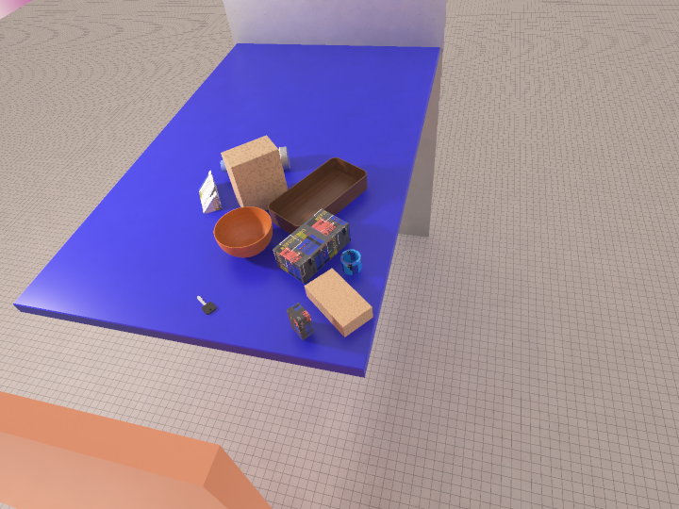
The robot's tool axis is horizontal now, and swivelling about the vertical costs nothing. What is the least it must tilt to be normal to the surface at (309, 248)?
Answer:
roughly 90°
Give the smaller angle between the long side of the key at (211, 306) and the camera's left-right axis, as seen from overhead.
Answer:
roughly 46°
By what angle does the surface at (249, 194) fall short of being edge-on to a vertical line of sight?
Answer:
roughly 0°
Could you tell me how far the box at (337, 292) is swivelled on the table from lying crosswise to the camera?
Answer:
roughly 53°
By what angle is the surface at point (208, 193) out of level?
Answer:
roughly 46°
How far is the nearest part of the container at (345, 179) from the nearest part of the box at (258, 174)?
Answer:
roughly 0.8 centimetres
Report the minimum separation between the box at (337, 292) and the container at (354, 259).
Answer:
roughly 2.4 centimetres
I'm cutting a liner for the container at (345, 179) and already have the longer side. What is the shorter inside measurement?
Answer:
roughly 10.4 centimetres
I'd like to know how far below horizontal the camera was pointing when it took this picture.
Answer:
roughly 48°
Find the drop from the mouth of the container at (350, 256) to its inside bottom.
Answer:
roughly 2.7 centimetres
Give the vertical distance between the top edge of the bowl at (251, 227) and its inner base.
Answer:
roughly 5.9 centimetres
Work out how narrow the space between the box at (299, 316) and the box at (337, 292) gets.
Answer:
roughly 3.4 centimetres
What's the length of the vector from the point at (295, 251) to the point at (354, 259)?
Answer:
roughly 11.8 centimetres
